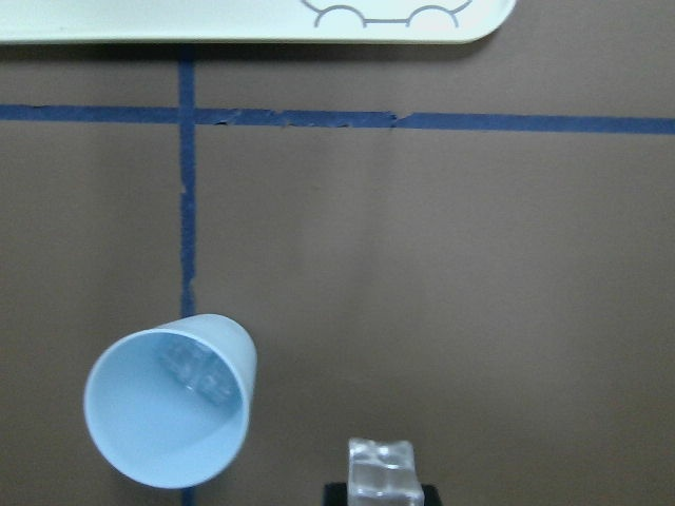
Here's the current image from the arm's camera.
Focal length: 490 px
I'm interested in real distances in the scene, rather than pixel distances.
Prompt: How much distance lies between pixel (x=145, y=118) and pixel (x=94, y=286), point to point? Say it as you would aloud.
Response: Eleven centimetres

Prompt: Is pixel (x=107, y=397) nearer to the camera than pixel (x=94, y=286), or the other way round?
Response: Pixel (x=107, y=397)

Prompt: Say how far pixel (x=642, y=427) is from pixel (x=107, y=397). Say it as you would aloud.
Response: Thirty-two centimetres

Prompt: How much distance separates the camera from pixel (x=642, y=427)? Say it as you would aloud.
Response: Thirty-one centimetres

